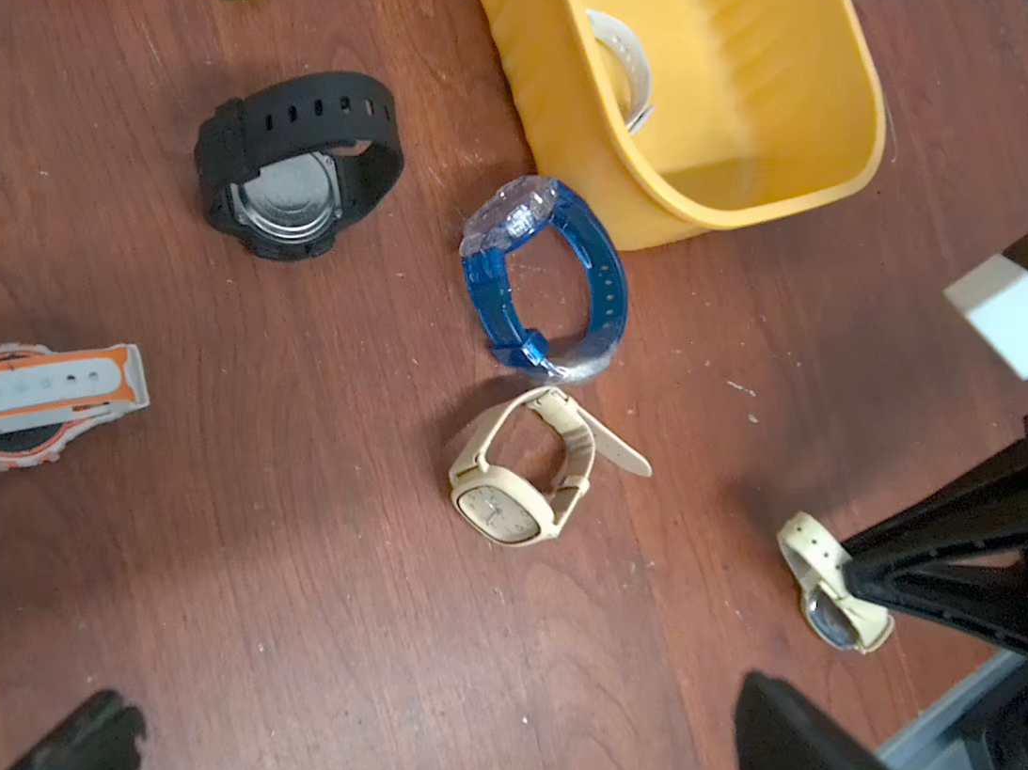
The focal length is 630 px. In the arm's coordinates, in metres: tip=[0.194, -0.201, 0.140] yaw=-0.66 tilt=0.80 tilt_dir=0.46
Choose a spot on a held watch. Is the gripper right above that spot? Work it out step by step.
Held watch: pixel (828, 586)
Where the gripper would land: (291, 588)
Gap right in the image ≈ 0.227 m
Gap up in the image ≈ -0.009 m
Image right, in the arm's axes = (cos(yaw), sin(yaw)) = (cos(-0.66), sin(-0.66)) = (0.790, -0.613)
Image up, in the arm's axes = (-sin(yaw), cos(yaw)) = (0.613, 0.790)
Move = gap right · image right + gap up · image up = 0.227 · (0.790, -0.613) + (-0.009) · (0.613, 0.790) = (0.174, -0.146) m
New position = tip + move = (0.194, -0.201) + (0.174, -0.146) = (0.368, -0.347) m
Distance to move = √(0.174² + (-0.146)²) = 0.227 m
Lined up (within 0.02 m)? 0.227 ≥ 0.02, so no
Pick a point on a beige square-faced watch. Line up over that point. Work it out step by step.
Beige square-faced watch: pixel (519, 483)
Where the gripper would land: (291, 588)
Gap right in the image ≈ 0.070 m
Gap up in the image ≈ 0.032 m
Image right, in the arm's axes = (cos(yaw), sin(yaw)) = (cos(-0.66), sin(-0.66)) = (0.790, -0.613)
Image up, in the arm's axes = (-sin(yaw), cos(yaw)) = (0.613, 0.790)
Move = gap right · image right + gap up · image up = 0.070 · (0.790, -0.613) + 0.032 · (0.613, 0.790) = (0.075, -0.018) m
New position = tip + move = (0.194, -0.201) + (0.075, -0.018) = (0.269, -0.219) m
Distance to move = √(0.075² + (-0.018)²) = 0.077 m
Lined up before the move (within 0.02 m)? 0.077 ≥ 0.02, so no
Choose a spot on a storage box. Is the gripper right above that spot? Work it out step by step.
Storage box: pixel (866, 86)
Where the gripper would land: (291, 588)
Gap right in the image ≈ 0.242 m
Gap up in the image ≈ 0.200 m
Image right, in the arm's axes = (cos(yaw), sin(yaw)) = (cos(-0.66), sin(-0.66)) = (0.790, -0.613)
Image up, in the arm's axes = (-sin(yaw), cos(yaw)) = (0.613, 0.790)
Move = gap right · image right + gap up · image up = 0.242 · (0.790, -0.613) + 0.200 · (0.613, 0.790) = (0.314, 0.010) m
New position = tip + move = (0.194, -0.201) + (0.314, 0.010) = (0.508, -0.191) m
Distance to move = √(0.314² + 0.010²) = 0.314 m
Lined up (within 0.02 m)? 0.314 ≥ 0.02, so no
